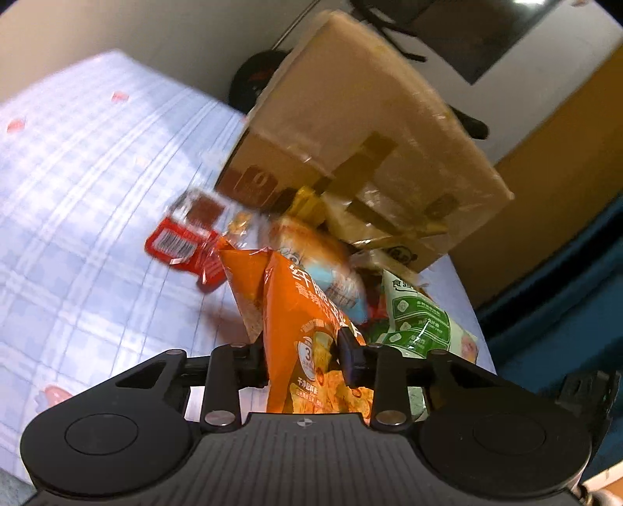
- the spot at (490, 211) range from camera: 29 cm.
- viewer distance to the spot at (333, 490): 4 cm.
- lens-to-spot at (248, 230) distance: 28 cm.
